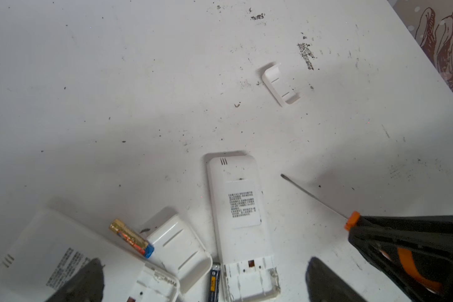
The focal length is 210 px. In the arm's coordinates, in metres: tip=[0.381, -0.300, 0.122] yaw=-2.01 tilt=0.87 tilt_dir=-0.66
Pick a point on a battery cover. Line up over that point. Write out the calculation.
Battery cover: pixel (177, 249)
Going straight down, the gripper lands at: (172, 252)
Offset right in the image ≈ 0.005 m
Offset up in the image ≈ 0.003 m
Image right, in the arm's axes = (cos(yaw), sin(yaw)) = (cos(-2.01), sin(-2.01)) = (-0.425, -0.905)
Image up, in the arm's axes = (-sin(yaw), cos(yaw)) = (0.905, -0.425)
Move = offset right · image right + offset up · image up = 0.005 · (-0.425, -0.905) + 0.003 · (0.905, -0.425) = (0.001, -0.006) m
New position = tip + move = (0.381, -0.300) + (0.001, -0.006) = (0.382, -0.306) m
Distance to move = √(0.001² + (-0.006)²) = 0.006 m
Already lined up (within 0.02 m)? 0.006 < 0.02, so yes
